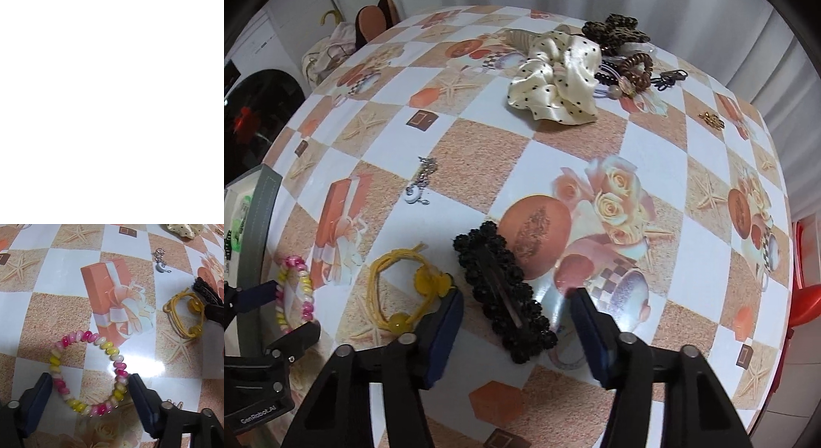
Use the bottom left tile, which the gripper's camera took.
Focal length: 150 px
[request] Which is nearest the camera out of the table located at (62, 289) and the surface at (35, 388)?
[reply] The surface at (35, 388).
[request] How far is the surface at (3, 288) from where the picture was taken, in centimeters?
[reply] 12.6 cm or so.
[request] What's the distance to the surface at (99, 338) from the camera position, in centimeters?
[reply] That's 13.1 cm.
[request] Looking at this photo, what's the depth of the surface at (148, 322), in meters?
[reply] 0.143 m, roughly.
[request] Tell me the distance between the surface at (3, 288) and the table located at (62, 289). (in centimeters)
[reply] They're about 7.2 cm apart.
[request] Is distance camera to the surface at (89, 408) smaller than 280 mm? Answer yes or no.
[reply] yes
